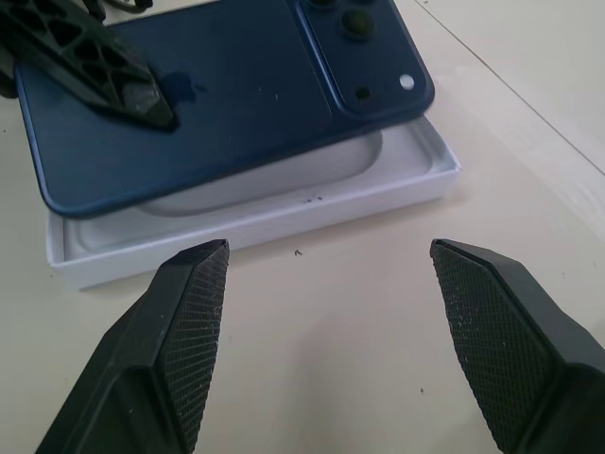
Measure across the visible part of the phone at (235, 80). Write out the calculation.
Actual size ~ 16.0 cm
Endpoints: (30, 144), (406, 28)
Size in the image = sqrt((406 - 30)**2 + (144 - 28)**2) = 393 px
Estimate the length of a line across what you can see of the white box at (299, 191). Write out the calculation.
Actual size ~ 19.4 cm
Endpoints: (47, 257), (451, 152)
Size in the image = sqrt((451 - 47)**2 + (257 - 152)**2) = 417 px
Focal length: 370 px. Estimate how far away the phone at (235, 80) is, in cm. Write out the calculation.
Depth = focal length * actual size / size in the image = 370 * 16.0 / 393 = 15.1 cm
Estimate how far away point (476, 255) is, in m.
0.080
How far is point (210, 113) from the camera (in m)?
0.145
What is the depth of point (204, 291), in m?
0.081
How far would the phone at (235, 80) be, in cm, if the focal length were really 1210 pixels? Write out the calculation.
Depth = focal length * actual size / size in the image = 1210 * 16.0 / 393 = 49.3 cm
